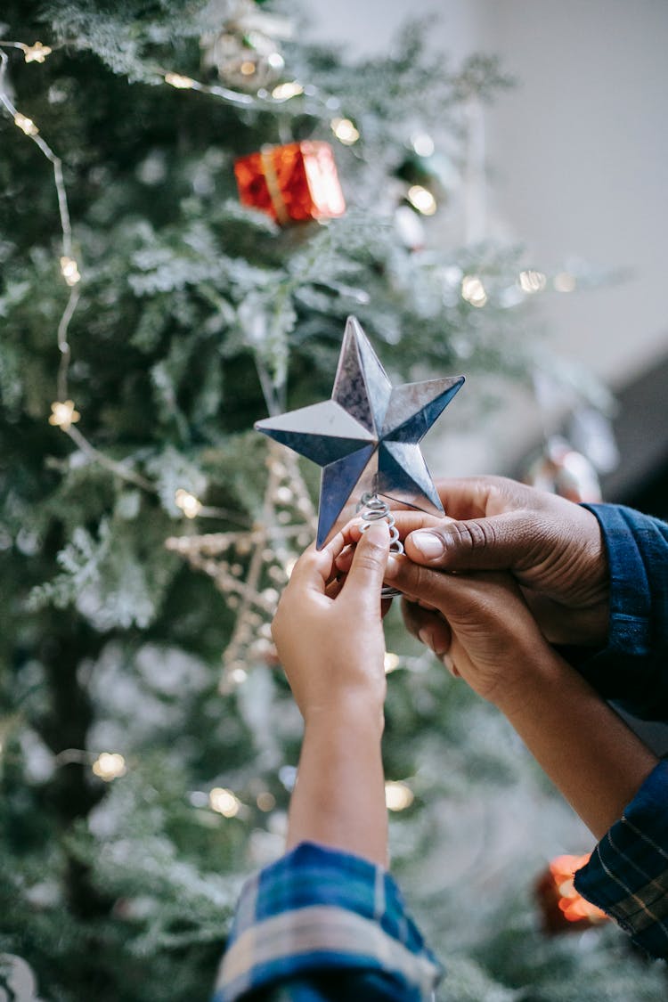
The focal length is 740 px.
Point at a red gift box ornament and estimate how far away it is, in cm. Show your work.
Location: (291, 182)
Edges: (234, 174), (340, 190)
Size in pixels = √((340 − 234)² + (190 − 174)²) = 107 px
Actual size ≈ 8.8 cm
Depth = focal length × actual size ÷ size in pixels = 740 × 8.8 ÷ 107 = 60.9 cm
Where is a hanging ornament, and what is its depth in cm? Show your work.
Location: (256, 563)
Edges: (222, 689), (286, 455)
Size in pixels = √((286 − 222)² + (689 − 455)²) = 243 px
Actual size ≈ 19.3 cm
Depth = focal length × actual size ÷ size in pixels = 740 × 19.3 ÷ 243 = 58.8 cm
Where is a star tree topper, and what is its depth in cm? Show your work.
Location: (365, 435)
Edges: (323, 545), (360, 325)
Size in pixels = √((360 − 323)² + (545 − 325)²) = 223 px
Actual size ≈ 13.6 cm
Depth = focal length × actual size ÷ size in pixels = 740 × 13.6 ÷ 223 = 45.1 cm
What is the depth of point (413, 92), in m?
0.654
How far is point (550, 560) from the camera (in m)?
0.491
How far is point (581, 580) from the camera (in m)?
0.505
